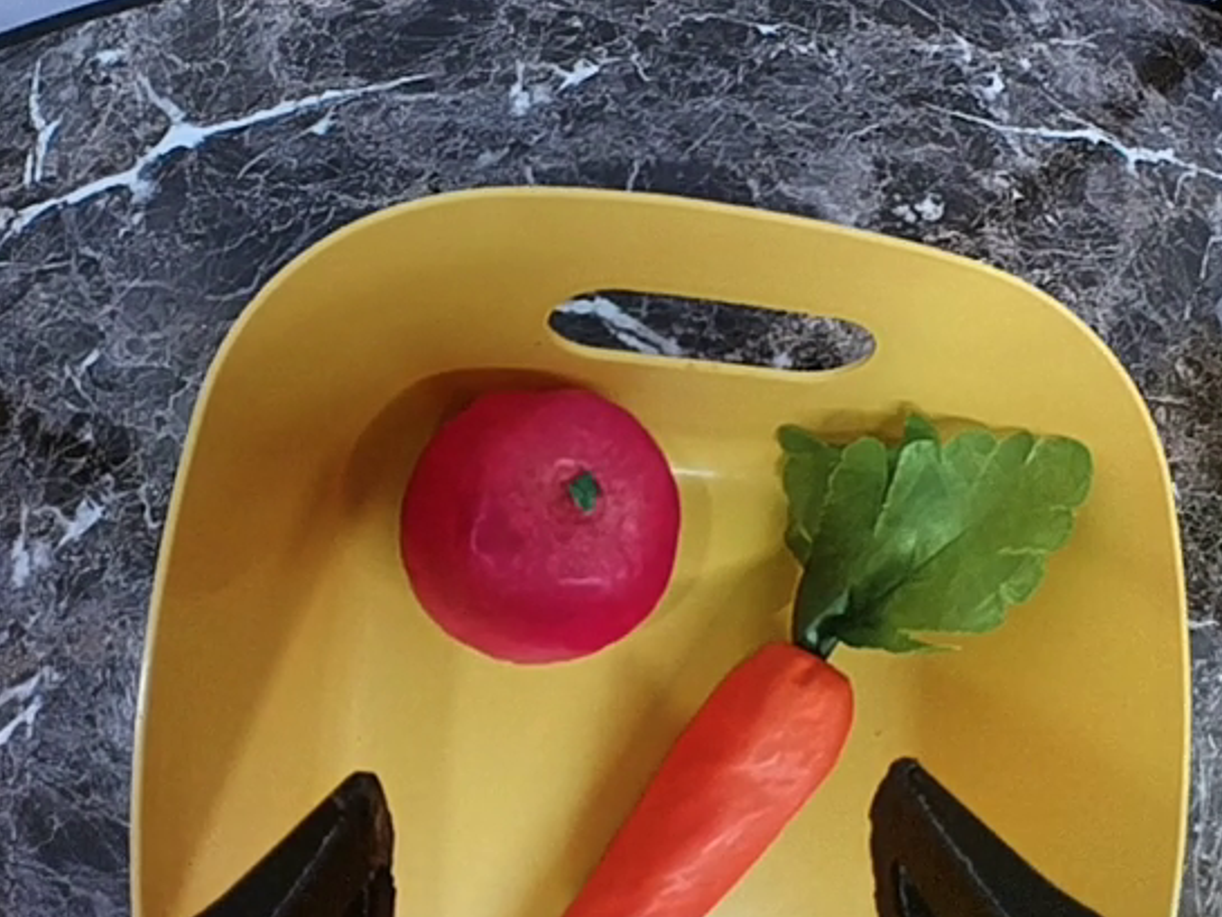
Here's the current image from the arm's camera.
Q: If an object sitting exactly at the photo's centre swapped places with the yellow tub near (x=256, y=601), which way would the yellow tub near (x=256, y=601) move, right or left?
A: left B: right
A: B
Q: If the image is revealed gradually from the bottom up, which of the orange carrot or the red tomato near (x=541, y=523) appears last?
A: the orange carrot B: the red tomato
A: B
